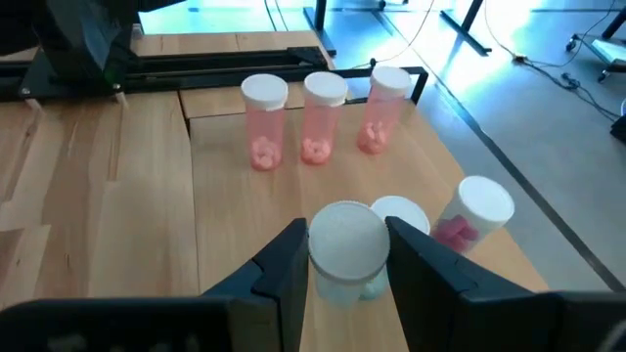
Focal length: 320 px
Which is nearer to us in this shot, the surface at column 281, row 207 or the surface at column 325, row 29? It's the surface at column 281, row 207.
Which is nearer to us in this shot, the surface at column 428, row 106 or the surface at column 519, row 227? It's the surface at column 519, row 227.
Which is nearer to us in this shot, the surface at column 482, row 99 or the surface at column 335, row 176? It's the surface at column 335, row 176.
Find the distance between the surface at column 560, row 154 and the camera. I need it in m. About 1.87 m from the camera.
Estimate the true distance between the surface at column 325, row 29 and the surface at column 281, row 207. I need it in m. Somewhere around 2.61 m.
